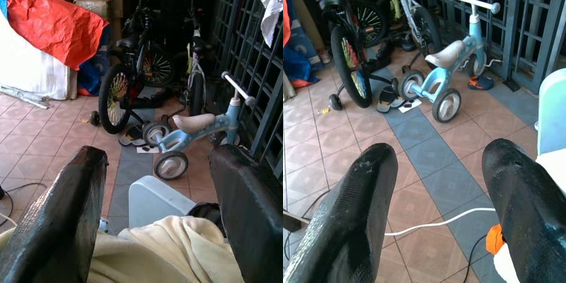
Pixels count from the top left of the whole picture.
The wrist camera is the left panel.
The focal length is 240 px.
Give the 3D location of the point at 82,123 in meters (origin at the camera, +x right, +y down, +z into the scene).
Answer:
(-0.414, -0.126, 1.675)

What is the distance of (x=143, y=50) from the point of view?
5.329 ft

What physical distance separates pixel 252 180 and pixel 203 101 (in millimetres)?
1380

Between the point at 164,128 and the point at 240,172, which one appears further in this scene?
the point at 164,128

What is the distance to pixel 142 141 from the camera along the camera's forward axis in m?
1.478

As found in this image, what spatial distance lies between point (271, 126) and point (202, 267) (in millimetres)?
1128

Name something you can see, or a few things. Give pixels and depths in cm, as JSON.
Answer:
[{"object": "cream cloth", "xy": [172, 251], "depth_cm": 18.2}]

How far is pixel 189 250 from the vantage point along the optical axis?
18.0 cm

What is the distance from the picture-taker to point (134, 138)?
1.495 meters

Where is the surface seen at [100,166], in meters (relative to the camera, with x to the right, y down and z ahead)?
(-0.015, 0.009, 0.085)

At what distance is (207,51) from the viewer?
4.741ft

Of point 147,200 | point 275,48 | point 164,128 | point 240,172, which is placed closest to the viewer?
point 240,172

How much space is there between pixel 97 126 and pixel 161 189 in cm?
133.8

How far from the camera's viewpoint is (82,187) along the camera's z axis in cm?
6.8

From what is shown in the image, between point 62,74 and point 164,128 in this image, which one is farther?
point 62,74

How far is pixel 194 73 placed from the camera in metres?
1.602

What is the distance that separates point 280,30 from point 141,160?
909 mm

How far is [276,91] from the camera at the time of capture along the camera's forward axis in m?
1.031
